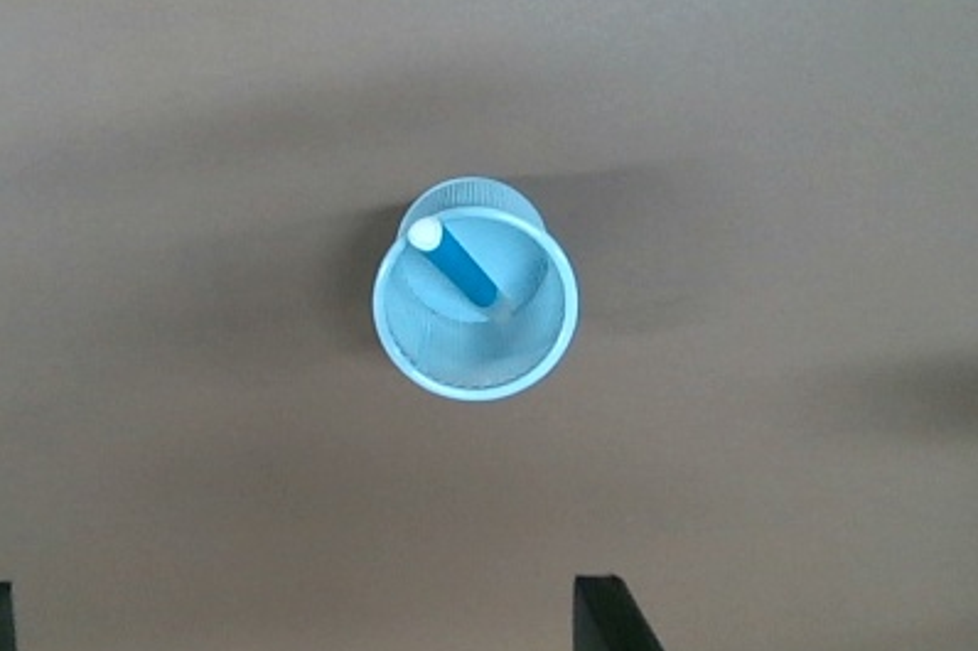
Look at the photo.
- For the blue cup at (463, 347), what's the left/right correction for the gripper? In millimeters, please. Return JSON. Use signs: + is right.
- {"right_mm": 67}
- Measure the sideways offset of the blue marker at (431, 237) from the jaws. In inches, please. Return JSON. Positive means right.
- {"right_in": 1.7}
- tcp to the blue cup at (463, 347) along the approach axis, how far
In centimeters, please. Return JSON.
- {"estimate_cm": 31.8}
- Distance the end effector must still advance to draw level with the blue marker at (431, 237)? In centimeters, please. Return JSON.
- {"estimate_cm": 24.3}
